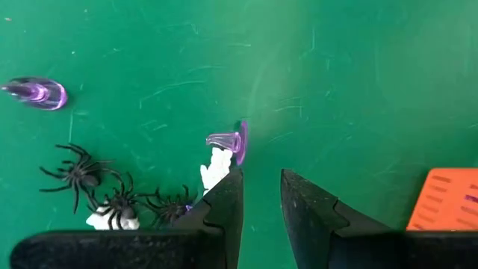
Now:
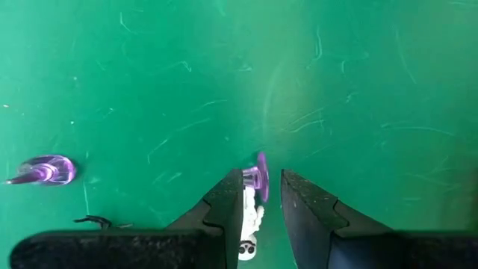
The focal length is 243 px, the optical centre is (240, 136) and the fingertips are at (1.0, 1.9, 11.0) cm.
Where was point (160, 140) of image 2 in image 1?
[155, 89]
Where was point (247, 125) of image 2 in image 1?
[236, 94]
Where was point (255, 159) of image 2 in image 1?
[237, 127]
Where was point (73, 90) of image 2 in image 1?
[81, 22]
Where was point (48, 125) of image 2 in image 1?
[48, 48]
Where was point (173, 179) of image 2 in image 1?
[158, 129]
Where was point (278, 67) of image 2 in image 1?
[274, 51]
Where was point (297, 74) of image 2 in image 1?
[289, 61]
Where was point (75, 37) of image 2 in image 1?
out of view
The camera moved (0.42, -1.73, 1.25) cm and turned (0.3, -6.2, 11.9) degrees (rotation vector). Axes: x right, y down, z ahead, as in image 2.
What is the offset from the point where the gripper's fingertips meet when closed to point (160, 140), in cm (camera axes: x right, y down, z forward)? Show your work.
Match in image 1: (155, 89)
Lens distortion: small
With the camera's turn undone = (155, 89) rotated by (-0.3, 6.2, -11.9) degrees = (176, 107)
Disparity in y = 107 - 140 = -33 px
Pixels from centre = 107 - 136 = -29 px
Depth = (focal length * move down - pixels from centre * move ahead) / disparity = (243 * (-1.73) - (-29) * 1.25) / (-33) = (-420.39 - (-36.25)) / (-33) = -384.14 / (-33) = 11.6 cm
Right of the camera = (x - centre x) * depth / focal length = (160 - 240) * 11.6 / 243 = -3.8 cm
Down from the camera = (y - centre y) * depth / focal length = (140 - 136) * 11.6 / 243 = 0.2 cm
From the fingertips = (right, down, depth) - fingertips = (-3.8, 0.2, 11.6) - (1.0, 1.9, 11.0) = (-4.8, -1.7, 0.6) cm
Between the fingers? maybe
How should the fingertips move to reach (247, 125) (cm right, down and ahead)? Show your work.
Match in image 1: (236, 94)
Lens distortion: small
With the camera's turn undone = (236, 94) rotated by (-0.3, 6.2, -11.9) degrees = (254, 94)
Disparity in y = 94 - 125 = -31 px
Pixels from centre = 94 - 136 = -42 px
Depth = (focal length * move down - pixels from centre * move ahead) / disparity = (243 * (-1.73) - (-42) * 1.25) / (-31) = (-420.39 - (-52.5)) / (-31) = -367.89 / (-31) = 11.9 cm
Right of the camera = (x - centre x) * depth / focal length = (247 - 240) * 11.9 / 243 = 0.3 cm
Down from the camera = (y - centre y) * depth / focal length = (125 - 136) * 11.9 / 243 = -0.5 cm
From the fingertips = (right, down, depth) - fingertips = (0.3, -0.5, 11.9) - (1.0, 1.9, 11.0) = (-0.7, -2.4, 0.9) cm
Between the fingers? no
